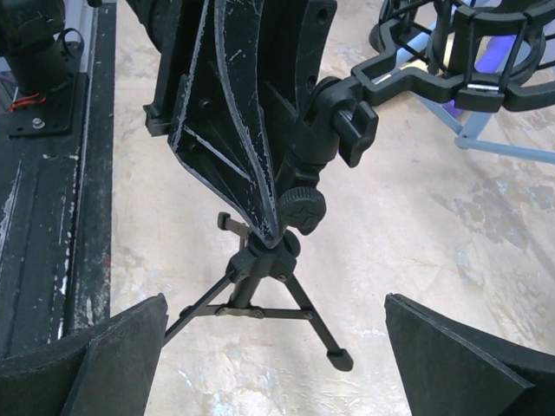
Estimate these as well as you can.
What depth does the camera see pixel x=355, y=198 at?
About 17.3 in from the camera.
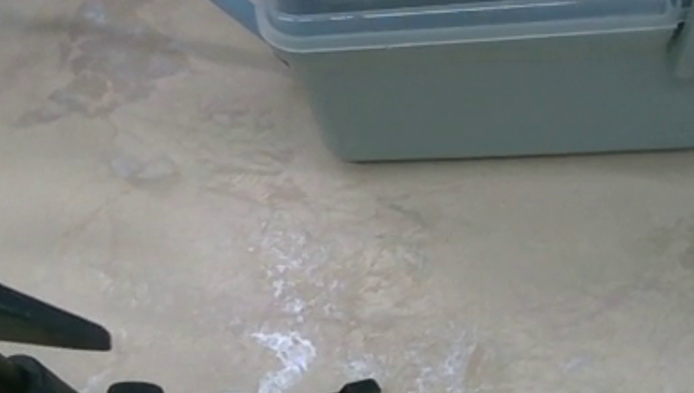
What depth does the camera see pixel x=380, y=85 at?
About 14.0 in from the camera.
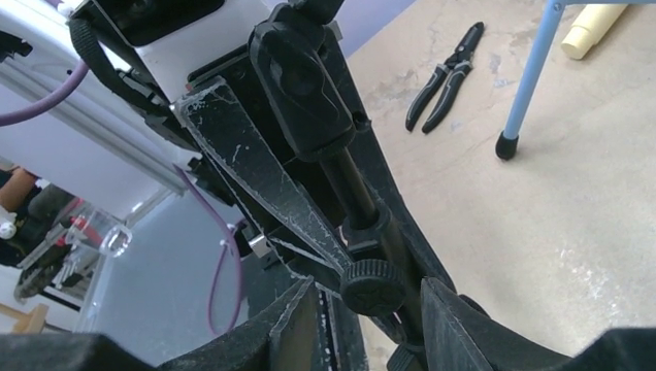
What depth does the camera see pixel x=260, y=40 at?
About 4.8 in from the camera.
